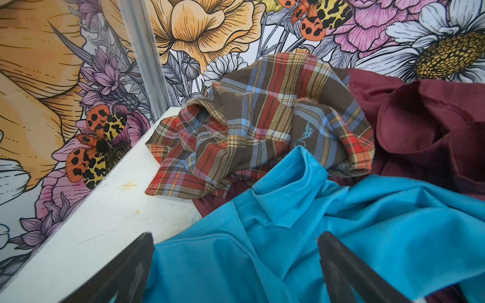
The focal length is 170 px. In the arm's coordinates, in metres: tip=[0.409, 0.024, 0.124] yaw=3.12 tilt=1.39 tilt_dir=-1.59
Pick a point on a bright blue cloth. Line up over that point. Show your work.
Bright blue cloth: pixel (245, 256)
Spot straight below the gripper: (236, 293)
Error right in the picture ≈ 0.008 m
Error up in the picture ≈ 0.024 m
Picture right, in the arm's axes = (cos(yaw), sin(yaw)) = (cos(3.12), sin(3.12)) = (-1.000, 0.022)
Picture up, in the arm's axes = (-sin(yaw), cos(yaw)) = (-0.022, -1.000)
Move = error right × picture right + error up × picture up = 0.008 × (-1.000, 0.022) + 0.024 × (-0.022, -1.000) = (-0.009, -0.024) m
Target = tip + move = (0.409, 0.024) + (-0.009, -0.024) = (0.400, 0.000) m
Length of the move = √((-0.009)² + (-0.024)²) = 0.026 m
Lined up to begin with (within 0.02 m)? 0.026 ≥ 0.02, so no
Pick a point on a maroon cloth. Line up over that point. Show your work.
Maroon cloth: pixel (425, 117)
Spot straight below the gripper: (236, 293)
Error right in the picture ≈ 0.205 m
Error up in the picture ≈ 0.115 m
Picture right, in the arm's axes = (cos(yaw), sin(yaw)) = (cos(3.12), sin(3.12)) = (-1.000, 0.022)
Picture up, in the arm's axes = (-sin(yaw), cos(yaw)) = (-0.022, -1.000)
Move = error right × picture right + error up × picture up = 0.205 × (-1.000, 0.022) + 0.115 × (-0.022, -1.000) = (-0.208, -0.110) m
Target = tip + move = (0.409, 0.024) + (-0.208, -0.110) = (0.201, -0.086) m
Length of the move = √((-0.208)² + (-0.110)²) = 0.235 m
Lined up to begin with (within 0.02 m)? 0.235 ≥ 0.02, so no
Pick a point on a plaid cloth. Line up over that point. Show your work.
Plaid cloth: pixel (206, 144)
Spot straight below the gripper: (236, 293)
Error right in the picture ≈ -0.033 m
Error up in the picture ≈ 0.111 m
Picture right, in the arm's axes = (cos(yaw), sin(yaw)) = (cos(3.12), sin(3.12)) = (-1.000, 0.022)
Picture up, in the arm's axes = (-sin(yaw), cos(yaw)) = (-0.022, -1.000)
Move = error right × picture right + error up × picture up = -0.033 × (-1.000, 0.022) + 0.111 × (-0.022, -1.000) = (0.031, -0.112) m
Target = tip + move = (0.409, 0.024) + (0.031, -0.112) = (0.440, -0.088) m
Length of the move = √(0.031² + (-0.112)²) = 0.116 m
Lined up to begin with (within 0.02 m)? 0.116 ≥ 0.02, so no
